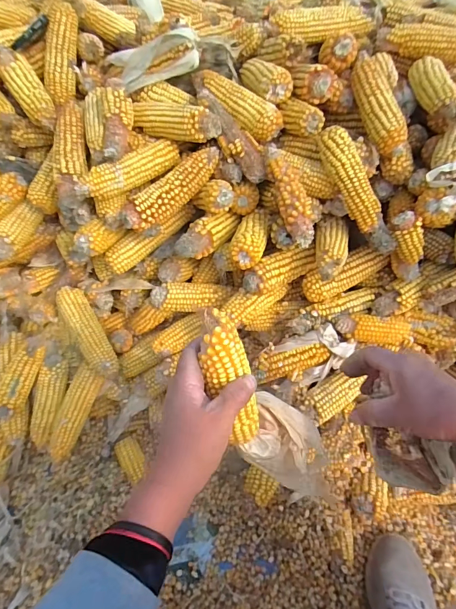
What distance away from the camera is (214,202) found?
558mm

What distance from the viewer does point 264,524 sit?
66.2cm

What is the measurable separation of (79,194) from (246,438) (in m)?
0.384

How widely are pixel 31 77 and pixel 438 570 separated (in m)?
1.026

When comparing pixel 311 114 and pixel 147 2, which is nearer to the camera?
pixel 311 114

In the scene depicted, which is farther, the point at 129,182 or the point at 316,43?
the point at 316,43

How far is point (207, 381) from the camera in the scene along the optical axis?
1.134 feet

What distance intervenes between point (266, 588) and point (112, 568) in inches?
18.43

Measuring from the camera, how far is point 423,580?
0.588 metres

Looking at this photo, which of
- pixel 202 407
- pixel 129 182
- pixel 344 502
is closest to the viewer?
pixel 202 407

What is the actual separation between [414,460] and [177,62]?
615 millimetres

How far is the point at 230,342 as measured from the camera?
0.330 metres

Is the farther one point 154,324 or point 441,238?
point 154,324

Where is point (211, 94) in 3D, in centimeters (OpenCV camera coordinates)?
(-2.5, -32.2, 59.1)

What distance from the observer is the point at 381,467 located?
0.366 metres

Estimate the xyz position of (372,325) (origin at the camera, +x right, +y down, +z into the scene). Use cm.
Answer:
(21.4, 3.1, 56.8)

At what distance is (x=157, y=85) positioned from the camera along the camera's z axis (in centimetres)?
60.8

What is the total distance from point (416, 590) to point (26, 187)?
869 mm

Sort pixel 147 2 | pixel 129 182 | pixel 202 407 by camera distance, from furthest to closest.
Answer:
pixel 147 2, pixel 129 182, pixel 202 407

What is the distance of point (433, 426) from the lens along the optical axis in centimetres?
31.4

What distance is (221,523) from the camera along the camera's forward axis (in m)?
0.679

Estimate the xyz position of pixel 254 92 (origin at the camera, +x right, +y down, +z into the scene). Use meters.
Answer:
(0.040, -0.325, 0.591)

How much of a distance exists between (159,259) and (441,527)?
26.69 inches
